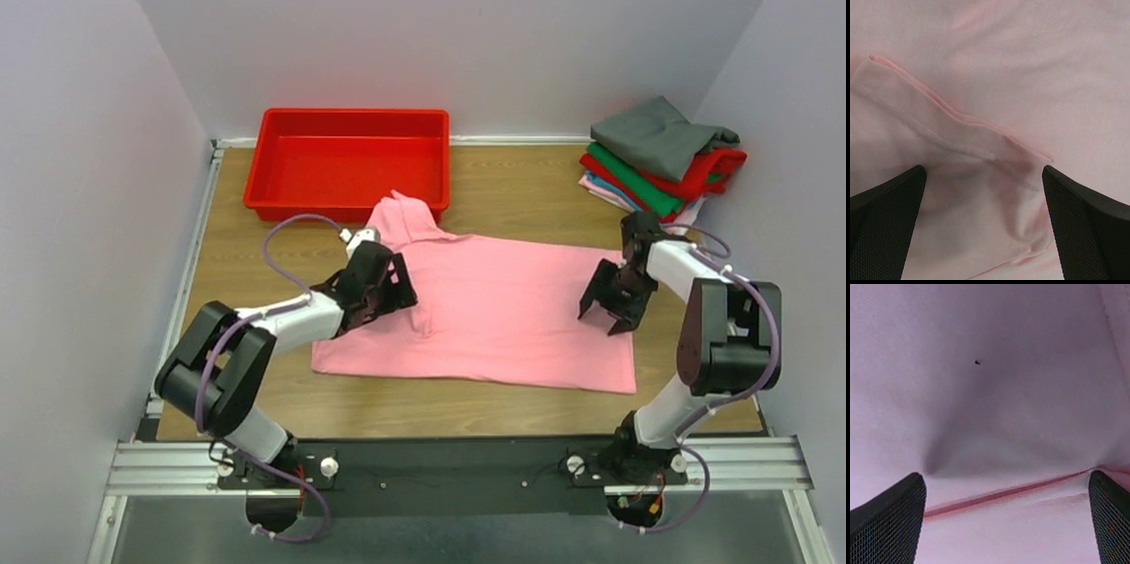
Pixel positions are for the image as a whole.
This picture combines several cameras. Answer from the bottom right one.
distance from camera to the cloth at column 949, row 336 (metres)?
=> 0.112 metres
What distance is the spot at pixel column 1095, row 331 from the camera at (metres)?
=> 0.103 metres
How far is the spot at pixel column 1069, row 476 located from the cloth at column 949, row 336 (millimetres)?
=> 68 millimetres
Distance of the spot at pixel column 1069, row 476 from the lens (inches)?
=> 5.7 inches
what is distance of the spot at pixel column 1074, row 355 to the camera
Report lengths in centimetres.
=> 10.9 centimetres
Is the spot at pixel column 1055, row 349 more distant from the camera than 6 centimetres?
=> yes
